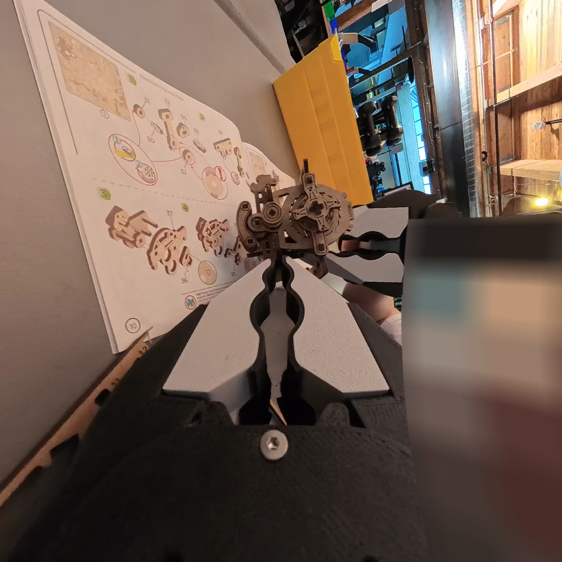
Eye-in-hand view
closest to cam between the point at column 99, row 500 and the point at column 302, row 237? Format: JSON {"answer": "point at column 99, row 500"}
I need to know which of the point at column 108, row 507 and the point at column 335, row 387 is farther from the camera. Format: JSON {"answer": "point at column 335, row 387"}
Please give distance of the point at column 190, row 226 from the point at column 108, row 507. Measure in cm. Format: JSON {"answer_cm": 12.4}
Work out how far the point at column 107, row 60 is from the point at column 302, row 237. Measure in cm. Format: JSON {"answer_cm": 12.9}
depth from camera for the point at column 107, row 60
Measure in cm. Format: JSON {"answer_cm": 11.3}
